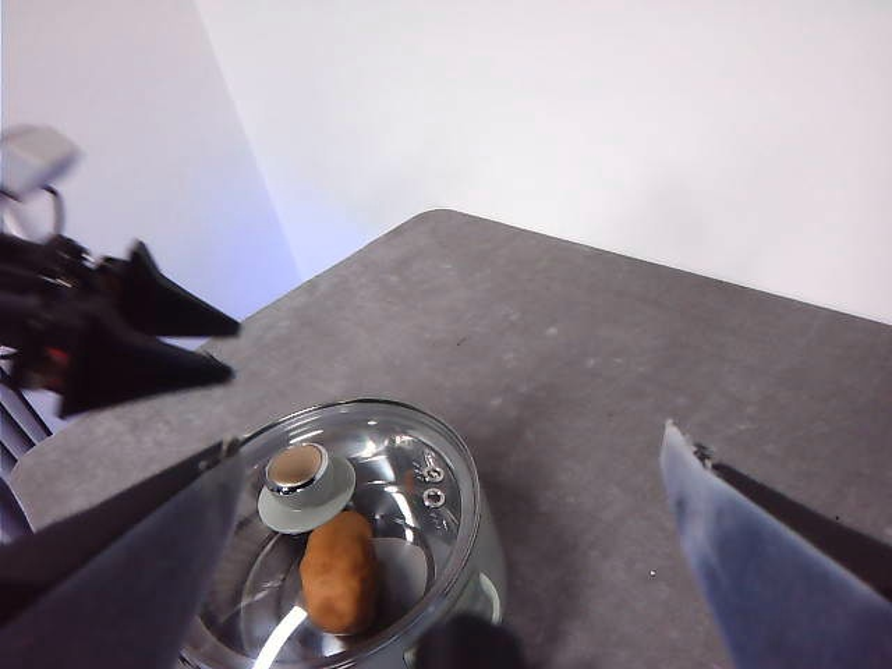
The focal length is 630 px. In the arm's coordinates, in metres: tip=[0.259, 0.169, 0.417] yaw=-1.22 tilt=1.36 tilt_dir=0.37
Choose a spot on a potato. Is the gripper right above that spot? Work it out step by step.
Potato: pixel (337, 569)
Spot straight below the gripper: below the image
Error right in the image ≈ -0.119 m
Error up in the image ≈ 0.193 m
Image right, in the arm's axes = (cos(yaw), sin(yaw)) = (cos(-1.22), sin(-1.22)) = (0.344, -0.939)
Image up, in the arm's axes = (-sin(yaw), cos(yaw)) = (0.939, 0.344)
Move = error right × image right + error up × image up = -0.119 × (0.344, -0.939) + 0.193 × (0.939, 0.344) = (0.140, 0.178) m
Target = tip + move = (0.259, 0.169) + (0.140, 0.178) = (0.399, 0.347) m
Length of the move = √(0.140² + 0.178²) = 0.226 m
Lined up (within 0.02 m)? 0.226 ≥ 0.02, so no
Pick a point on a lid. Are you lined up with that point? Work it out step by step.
Lid: pixel (404, 460)
Spot straight below the gripper: below the image
Error right in the image ≈ -0.075 m
Error up in the image ≈ 0.290 m
Image right, in the arm's axes = (cos(yaw), sin(yaw)) = (cos(-1.22), sin(-1.22)) = (0.344, -0.939)
Image up, in the arm's axes = (-sin(yaw), cos(yaw)) = (0.939, 0.344)
Move = error right × image right + error up × image up = -0.075 × (0.344, -0.939) + 0.290 × (0.939, 0.344) = (0.247, 0.170) m
Target = tip + move = (0.259, 0.169) + (0.247, 0.170) = (0.506, 0.339) m
Length of the move = √(0.247² + 0.170²) = 0.300 m
Lined up (within 0.02 m)? 0.300 ≥ 0.02, so no
